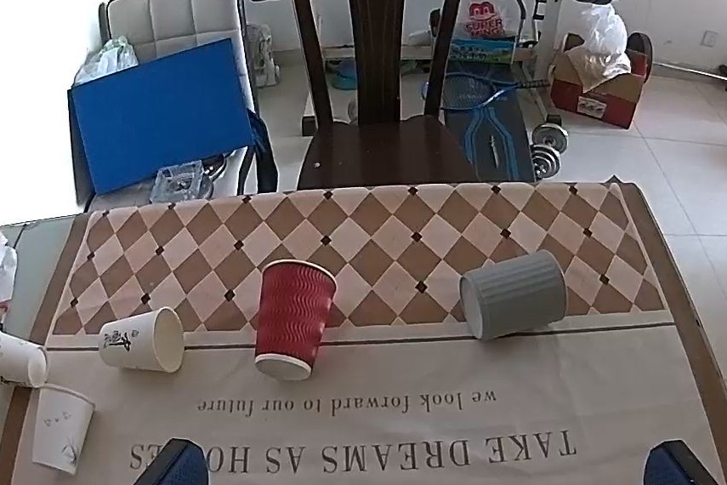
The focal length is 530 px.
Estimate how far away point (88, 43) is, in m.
1.060
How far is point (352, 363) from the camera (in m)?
0.582
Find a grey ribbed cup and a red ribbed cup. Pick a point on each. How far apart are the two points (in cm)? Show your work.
Grey ribbed cup: pixel (521, 293), depth ≈ 55.5 cm
Red ribbed cup: pixel (294, 289), depth ≈ 54.4 cm
Difference in the image plane ≈ 24.1 cm
Depth difference = 55.5 - 54.4 = 1.1 cm
Total distance = sqrt(difference in the image plane^2 + depth difference^2) = sqrt(24.1^2 + 1.1^2) = 24.1 cm
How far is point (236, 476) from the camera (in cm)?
49.5
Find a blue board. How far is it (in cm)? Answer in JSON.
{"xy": [176, 109], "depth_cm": 113.3}
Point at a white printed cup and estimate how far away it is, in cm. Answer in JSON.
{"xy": [63, 416], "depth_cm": 45.7}
